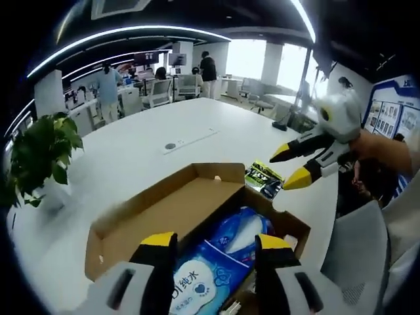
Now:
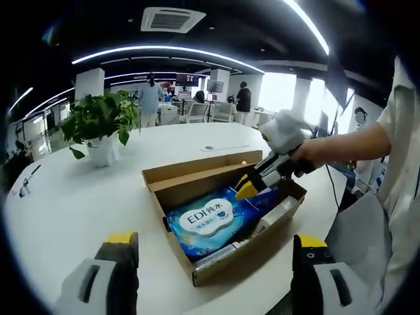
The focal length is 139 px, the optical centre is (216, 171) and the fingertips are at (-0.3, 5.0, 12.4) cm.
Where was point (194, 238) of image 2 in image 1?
out of view
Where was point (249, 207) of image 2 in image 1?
[234, 265]
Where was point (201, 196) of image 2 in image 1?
[168, 263]
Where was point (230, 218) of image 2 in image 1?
[212, 294]
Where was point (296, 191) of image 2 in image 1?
[296, 228]
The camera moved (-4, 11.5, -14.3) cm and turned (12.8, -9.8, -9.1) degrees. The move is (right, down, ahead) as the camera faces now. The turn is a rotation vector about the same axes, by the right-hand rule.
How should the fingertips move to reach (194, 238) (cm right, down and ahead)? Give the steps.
In image 1: out of view, so can't triangulate
Estimated depth ~ 20.8 cm
Right of the camera ~ -3.6 cm
Down from the camera ~ 11.1 cm
Offset = (right, down, depth) - fingertips = (-3.6, 11.1, 20.8) - (-0.3, 5.0, 12.4) = (-3.3, 6.1, 8.4) cm
Between the fingers? no
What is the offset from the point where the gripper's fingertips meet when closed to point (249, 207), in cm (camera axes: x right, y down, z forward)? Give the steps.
In image 1: (234, 265)
Lens distortion: too large to triangulate
Estimated depth ~ 27.6 cm
Right of the camera ~ 6.9 cm
Down from the camera ~ 7.6 cm
Offset = (right, down, depth) - fingertips = (6.9, 7.6, 27.6) - (-0.3, 5.0, 12.4) = (7.2, 2.6, 15.2) cm
Between the fingers? no
